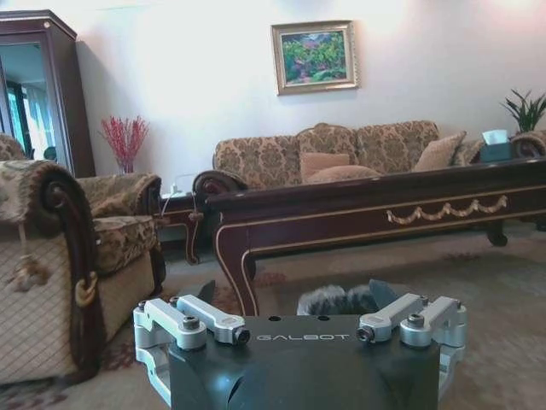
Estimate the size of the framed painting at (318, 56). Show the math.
Real span ≈ 80.2 cm
Opposite edges: (275, 60), (355, 53)
Span in the image = √((355 − 275)² + (60 − 53)²) = 80 px
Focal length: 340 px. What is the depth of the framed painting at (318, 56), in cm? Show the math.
Distance from the camera = focal length × real span ÷ span in the image = 340 × 80.2 ÷ 80 = 340.9 cm
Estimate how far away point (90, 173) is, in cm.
304.7
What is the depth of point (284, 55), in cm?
325.2
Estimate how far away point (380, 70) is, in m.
3.341
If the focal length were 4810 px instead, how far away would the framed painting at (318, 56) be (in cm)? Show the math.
Distance from the camera = focal length × real span ÷ span in the image = 4810 × 80.2 ÷ 80 = 4822.0 cm
